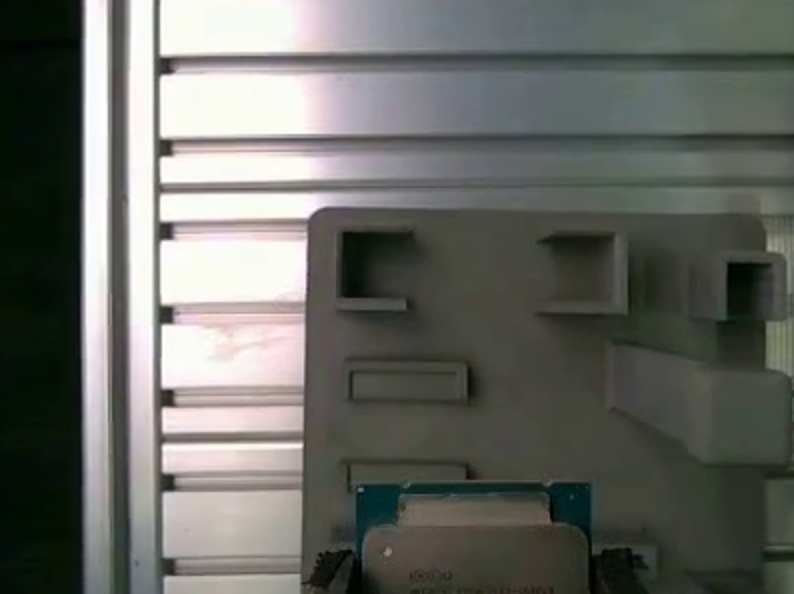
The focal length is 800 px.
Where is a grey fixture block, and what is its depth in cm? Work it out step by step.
Location: (729, 413)
Edge pixels: (691, 454), (707, 363)
Size in pixels = √((707 - 691)² + (454 - 363)²) = 92 px
Actual size ≈ 2.8 cm
Depth = focal length × actual size / size in pixels = 800 × 2.8 / 92 = 24.3 cm
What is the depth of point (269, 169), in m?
0.378
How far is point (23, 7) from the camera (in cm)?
119.0
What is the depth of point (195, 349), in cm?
37.5
